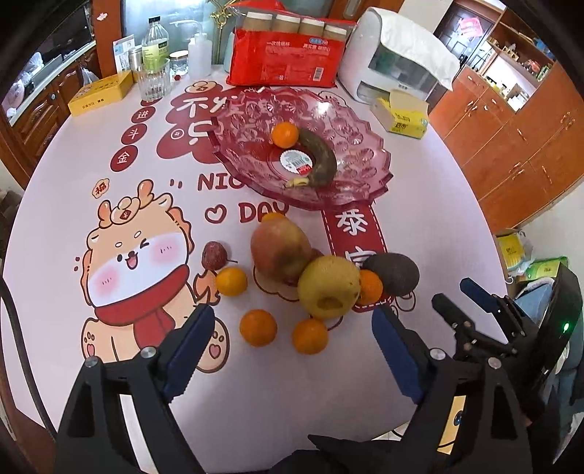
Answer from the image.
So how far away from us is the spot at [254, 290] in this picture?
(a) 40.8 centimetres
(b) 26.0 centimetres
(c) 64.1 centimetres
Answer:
b
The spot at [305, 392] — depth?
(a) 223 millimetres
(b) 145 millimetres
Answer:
a
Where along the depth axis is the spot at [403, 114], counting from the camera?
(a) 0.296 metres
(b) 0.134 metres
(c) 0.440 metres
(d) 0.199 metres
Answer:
c
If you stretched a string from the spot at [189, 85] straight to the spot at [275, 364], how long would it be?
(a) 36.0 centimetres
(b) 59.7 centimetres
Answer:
b
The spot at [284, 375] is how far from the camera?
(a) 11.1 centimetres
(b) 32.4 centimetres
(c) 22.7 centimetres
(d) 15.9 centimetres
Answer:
c
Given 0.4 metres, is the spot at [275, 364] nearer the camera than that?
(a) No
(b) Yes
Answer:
b
